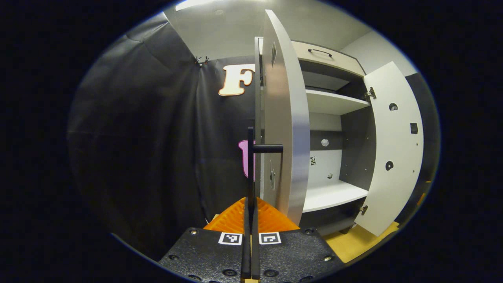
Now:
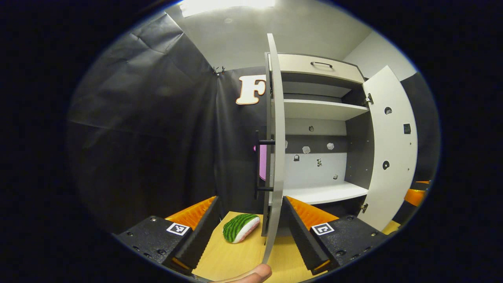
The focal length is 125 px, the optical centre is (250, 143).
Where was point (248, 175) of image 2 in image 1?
[232, 175]
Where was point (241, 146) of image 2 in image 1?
[224, 143]
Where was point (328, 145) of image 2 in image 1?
[323, 142]
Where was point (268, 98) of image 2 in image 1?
[257, 88]
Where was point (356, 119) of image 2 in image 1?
[353, 114]
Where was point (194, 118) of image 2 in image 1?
[170, 113]
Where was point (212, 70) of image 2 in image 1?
[194, 60]
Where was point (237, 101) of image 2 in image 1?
[220, 92]
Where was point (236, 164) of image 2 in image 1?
[220, 163]
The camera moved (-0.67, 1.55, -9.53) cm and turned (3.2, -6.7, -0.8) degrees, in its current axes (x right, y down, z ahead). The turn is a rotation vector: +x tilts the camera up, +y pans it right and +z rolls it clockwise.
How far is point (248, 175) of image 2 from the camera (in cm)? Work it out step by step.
In image 1: (232, 175)
Lens distortion: too large to triangulate
Estimated depth ≈ 85.3 cm
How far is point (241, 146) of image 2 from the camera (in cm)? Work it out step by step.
In image 1: (224, 143)
Lens distortion: small
With the camera's turn undone = (224, 143) rotated by (-3.2, 6.7, 0.8) degrees = (239, 150)
Shift in y = 150 - 146 = 4 px, too small to triangulate
Estimated depth ≈ 86.1 cm
